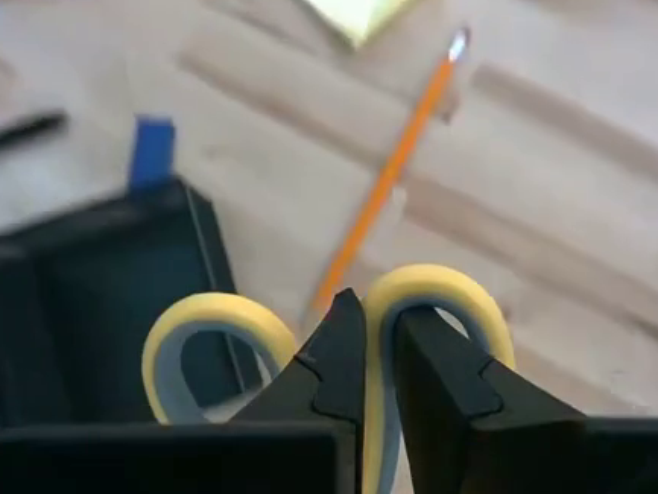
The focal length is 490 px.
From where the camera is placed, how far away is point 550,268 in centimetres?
25.6

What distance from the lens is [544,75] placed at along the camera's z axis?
0.888ft

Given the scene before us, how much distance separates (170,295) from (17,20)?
19.2 centimetres

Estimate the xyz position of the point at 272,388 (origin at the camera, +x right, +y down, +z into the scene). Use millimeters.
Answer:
(-7, 19, 67)

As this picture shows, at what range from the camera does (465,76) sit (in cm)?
27.3

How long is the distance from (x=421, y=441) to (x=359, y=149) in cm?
20.9

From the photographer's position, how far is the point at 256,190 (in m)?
0.27

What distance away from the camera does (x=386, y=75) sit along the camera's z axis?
27.6 centimetres

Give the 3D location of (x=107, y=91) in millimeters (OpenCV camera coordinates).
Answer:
(-127, -89, 284)

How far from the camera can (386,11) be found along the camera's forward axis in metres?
0.27

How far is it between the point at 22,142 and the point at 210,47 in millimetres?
119

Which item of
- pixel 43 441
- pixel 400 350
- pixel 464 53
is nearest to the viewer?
pixel 43 441

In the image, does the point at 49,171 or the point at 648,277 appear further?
the point at 49,171

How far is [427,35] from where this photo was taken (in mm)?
278

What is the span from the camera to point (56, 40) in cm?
29.0

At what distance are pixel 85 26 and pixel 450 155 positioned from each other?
0.737ft

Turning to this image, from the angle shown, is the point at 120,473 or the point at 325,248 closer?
the point at 120,473

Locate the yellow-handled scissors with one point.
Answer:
(210,333)
